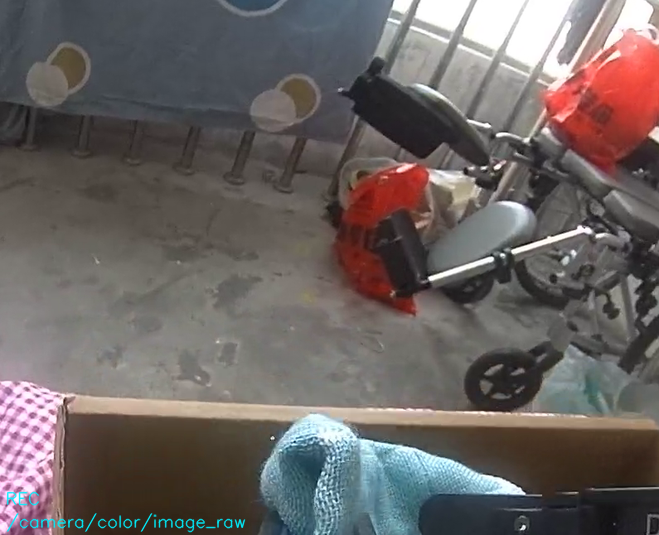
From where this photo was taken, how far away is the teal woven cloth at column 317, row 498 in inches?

4.8 inches.

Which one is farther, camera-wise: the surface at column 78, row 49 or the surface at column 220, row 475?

The surface at column 78, row 49.

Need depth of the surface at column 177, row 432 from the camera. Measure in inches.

9.2 inches.

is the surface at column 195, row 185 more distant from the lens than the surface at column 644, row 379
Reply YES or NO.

YES.

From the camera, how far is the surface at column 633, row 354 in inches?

45.6 inches.

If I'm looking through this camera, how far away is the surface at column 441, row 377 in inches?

50.1 inches.

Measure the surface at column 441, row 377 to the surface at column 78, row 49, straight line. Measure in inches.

43.4 inches.

